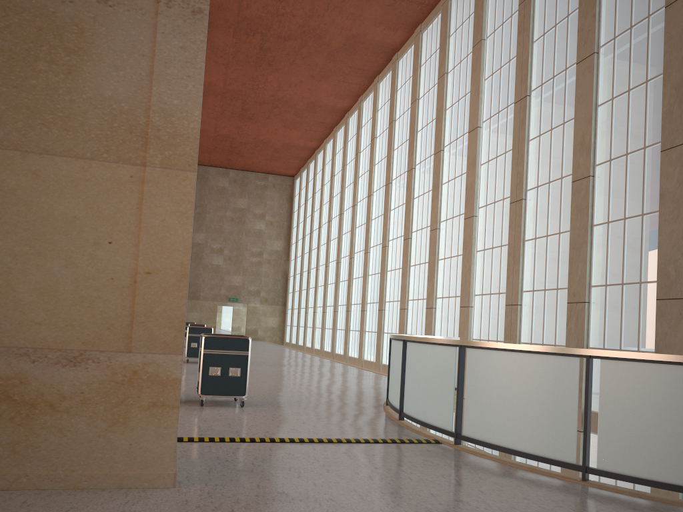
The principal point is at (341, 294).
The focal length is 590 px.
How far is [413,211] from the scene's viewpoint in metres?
29.1

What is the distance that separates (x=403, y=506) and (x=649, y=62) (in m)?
13.6

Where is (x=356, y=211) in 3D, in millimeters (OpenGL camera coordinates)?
(986, 5454, -38762)

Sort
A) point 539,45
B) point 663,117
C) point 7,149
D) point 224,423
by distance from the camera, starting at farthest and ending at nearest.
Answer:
point 539,45 → point 663,117 → point 224,423 → point 7,149

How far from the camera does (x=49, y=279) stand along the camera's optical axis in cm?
627

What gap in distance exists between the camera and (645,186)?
14506 millimetres

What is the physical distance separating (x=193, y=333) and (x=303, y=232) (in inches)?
1249

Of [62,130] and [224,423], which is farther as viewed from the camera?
[224,423]

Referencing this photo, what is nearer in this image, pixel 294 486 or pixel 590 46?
pixel 294 486

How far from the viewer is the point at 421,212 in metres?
28.2

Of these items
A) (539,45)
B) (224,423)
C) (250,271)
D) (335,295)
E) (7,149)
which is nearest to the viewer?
(7,149)

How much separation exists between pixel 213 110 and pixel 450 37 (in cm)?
2265

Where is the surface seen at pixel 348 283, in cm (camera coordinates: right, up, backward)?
(46, 77, -3905)

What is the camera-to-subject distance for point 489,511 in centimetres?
629

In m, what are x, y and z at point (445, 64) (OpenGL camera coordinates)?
(4.66, 10.28, -26.34)

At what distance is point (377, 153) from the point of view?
35551 millimetres

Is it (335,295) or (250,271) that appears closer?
(335,295)

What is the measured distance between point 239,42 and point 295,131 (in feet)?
48.0

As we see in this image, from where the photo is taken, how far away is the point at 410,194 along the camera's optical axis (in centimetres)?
2935

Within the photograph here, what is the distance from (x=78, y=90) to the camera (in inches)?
253

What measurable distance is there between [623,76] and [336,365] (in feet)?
59.4

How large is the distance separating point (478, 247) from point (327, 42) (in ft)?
54.3

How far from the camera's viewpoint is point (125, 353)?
644cm
